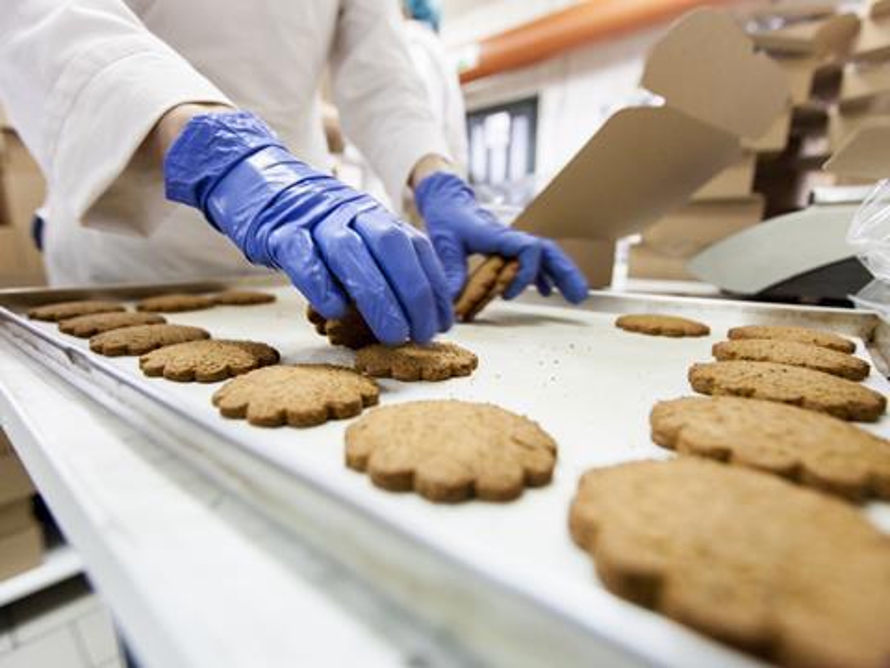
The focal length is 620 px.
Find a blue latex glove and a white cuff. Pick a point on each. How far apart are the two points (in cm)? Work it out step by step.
Blue latex glove: at (308, 227), depth ≈ 34.8 cm
White cuff: at (114, 125), depth ≈ 38.5 cm
Offset in the image plane ≈ 14.7 cm
Depth offset = 38.5 − 34.8 = 3.7 cm
Straight-line distance = √(offset in the image plane² + depth offset²) = √(14.7² + 3.7²) = 15.2 cm
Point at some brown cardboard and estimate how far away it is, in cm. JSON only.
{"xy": [666, 134], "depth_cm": 49.0}
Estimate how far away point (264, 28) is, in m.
0.576
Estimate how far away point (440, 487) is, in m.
0.203
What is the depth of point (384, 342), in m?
0.342
